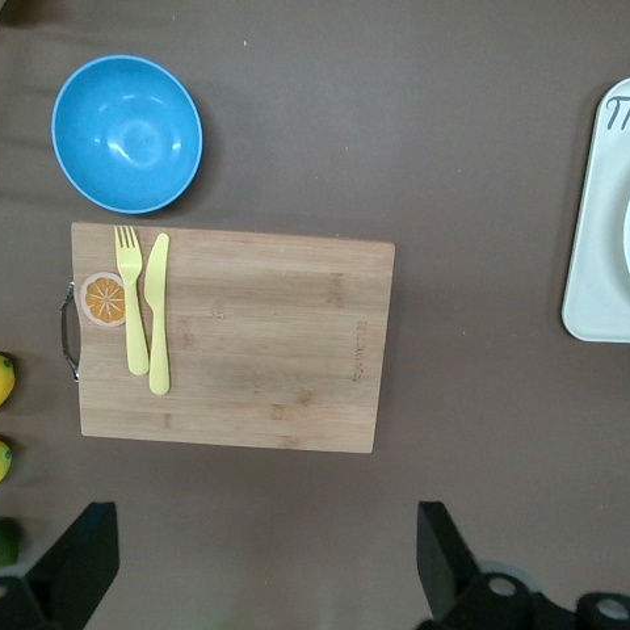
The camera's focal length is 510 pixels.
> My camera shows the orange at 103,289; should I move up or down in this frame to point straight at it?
up
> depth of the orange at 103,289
about 521 millimeters
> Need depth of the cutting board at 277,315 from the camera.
about 533 millimeters
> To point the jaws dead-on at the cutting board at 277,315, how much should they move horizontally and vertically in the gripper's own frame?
left: 15 millimeters, up: 35 millimeters
